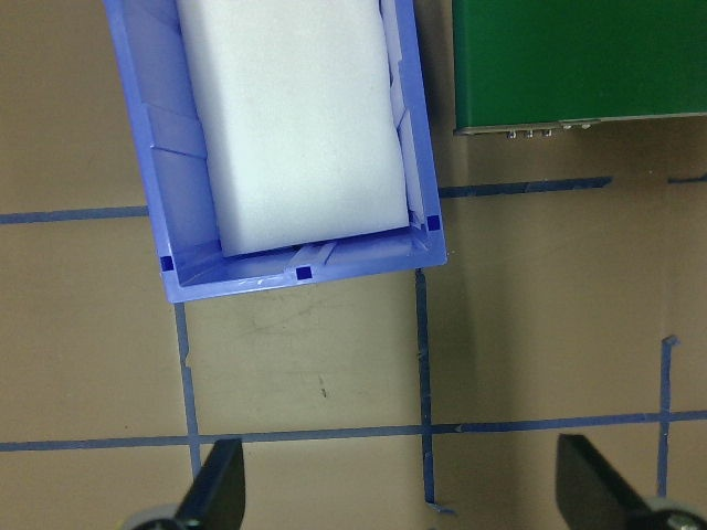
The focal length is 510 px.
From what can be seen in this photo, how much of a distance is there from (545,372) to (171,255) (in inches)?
14.55

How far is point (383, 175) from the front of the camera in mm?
452

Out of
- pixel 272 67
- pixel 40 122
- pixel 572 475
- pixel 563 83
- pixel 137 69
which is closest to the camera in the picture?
pixel 572 475

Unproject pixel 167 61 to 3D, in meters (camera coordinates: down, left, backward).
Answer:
(-0.162, 0.151, -0.404)

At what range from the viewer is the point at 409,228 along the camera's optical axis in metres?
0.462

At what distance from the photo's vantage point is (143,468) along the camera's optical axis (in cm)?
54.0

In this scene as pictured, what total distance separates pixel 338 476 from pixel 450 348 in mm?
180

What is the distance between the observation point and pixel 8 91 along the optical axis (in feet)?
1.584

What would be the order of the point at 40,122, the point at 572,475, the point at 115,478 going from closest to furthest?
the point at 572,475 < the point at 40,122 < the point at 115,478

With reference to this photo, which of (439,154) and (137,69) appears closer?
(137,69)

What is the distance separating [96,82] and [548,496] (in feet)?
1.995

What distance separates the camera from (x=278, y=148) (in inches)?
17.70

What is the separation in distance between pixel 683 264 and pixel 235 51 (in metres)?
0.458

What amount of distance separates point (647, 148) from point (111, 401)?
0.584 metres

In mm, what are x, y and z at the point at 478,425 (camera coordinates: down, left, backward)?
(163, -123, -521)

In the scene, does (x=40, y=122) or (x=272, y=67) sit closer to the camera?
(x=272, y=67)

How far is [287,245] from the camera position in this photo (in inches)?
18.20

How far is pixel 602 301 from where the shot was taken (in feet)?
1.633

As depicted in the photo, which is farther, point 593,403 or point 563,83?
point 593,403

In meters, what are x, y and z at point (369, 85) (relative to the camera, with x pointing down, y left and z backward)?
(-0.156, -0.010, -0.442)

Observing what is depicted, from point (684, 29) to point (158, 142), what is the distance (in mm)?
406

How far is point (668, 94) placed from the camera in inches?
15.78

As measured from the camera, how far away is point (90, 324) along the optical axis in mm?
516
